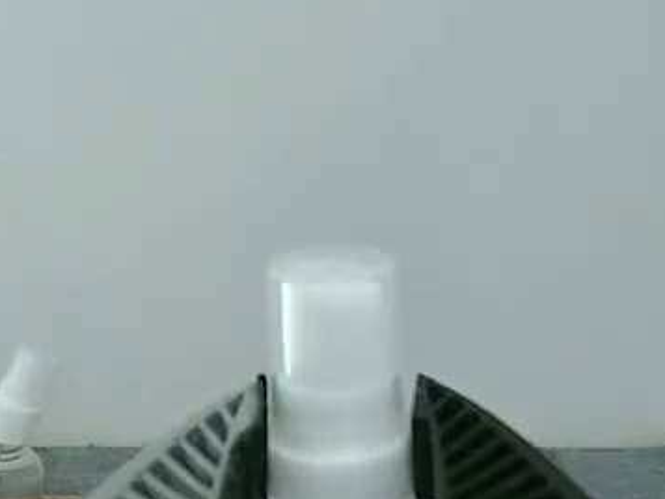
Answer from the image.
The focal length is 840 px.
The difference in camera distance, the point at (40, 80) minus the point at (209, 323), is -9 cm.
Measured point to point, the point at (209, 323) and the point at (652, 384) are 44 cm apart.
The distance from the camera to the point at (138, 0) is 51 cm.
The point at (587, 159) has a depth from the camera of 65 cm.
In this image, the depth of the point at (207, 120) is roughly 55 cm.
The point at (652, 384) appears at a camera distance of 78 cm.
